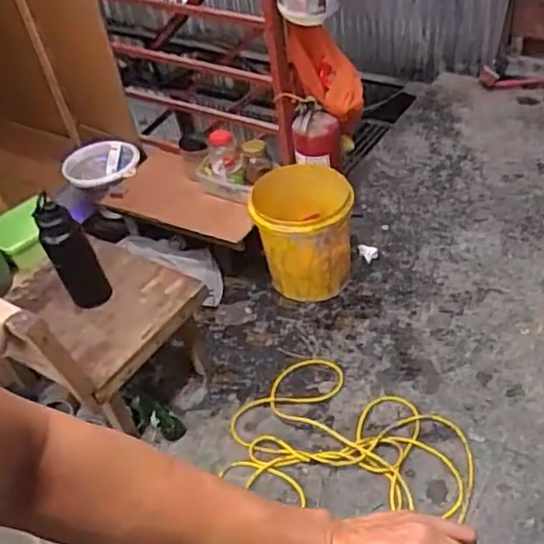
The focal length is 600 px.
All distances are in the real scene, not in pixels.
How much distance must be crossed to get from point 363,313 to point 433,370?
29.7 cm

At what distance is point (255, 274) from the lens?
1.947m

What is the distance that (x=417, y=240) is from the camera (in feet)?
6.731

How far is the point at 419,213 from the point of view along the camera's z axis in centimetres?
213.9

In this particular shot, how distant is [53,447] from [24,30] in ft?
7.548

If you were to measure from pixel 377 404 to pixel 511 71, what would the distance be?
1.804 meters

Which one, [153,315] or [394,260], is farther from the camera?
[394,260]

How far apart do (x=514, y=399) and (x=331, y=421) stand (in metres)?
0.489

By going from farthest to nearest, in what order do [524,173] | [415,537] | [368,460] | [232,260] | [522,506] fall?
[524,173] → [232,260] → [368,460] → [522,506] → [415,537]

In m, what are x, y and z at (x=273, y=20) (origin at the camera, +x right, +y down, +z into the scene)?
(0.024, -0.673, 1.810)

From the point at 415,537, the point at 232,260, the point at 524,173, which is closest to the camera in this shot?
the point at 415,537

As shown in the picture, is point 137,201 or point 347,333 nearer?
point 347,333

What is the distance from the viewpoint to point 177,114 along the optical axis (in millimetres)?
2301

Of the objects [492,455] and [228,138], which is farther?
[228,138]

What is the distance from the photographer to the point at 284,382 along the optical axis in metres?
1.656

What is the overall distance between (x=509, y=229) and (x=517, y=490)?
3.220ft

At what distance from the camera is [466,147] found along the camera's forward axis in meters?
2.387

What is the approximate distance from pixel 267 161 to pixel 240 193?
5.22 inches

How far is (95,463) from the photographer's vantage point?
0.401 metres

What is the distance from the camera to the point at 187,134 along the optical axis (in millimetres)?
2219

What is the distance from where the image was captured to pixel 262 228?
1.793 metres

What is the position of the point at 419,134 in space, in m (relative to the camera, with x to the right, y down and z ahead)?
(0.646, -0.575, 2.643)

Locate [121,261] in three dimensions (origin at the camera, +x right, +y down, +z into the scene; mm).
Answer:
(-356, -13, 1590)
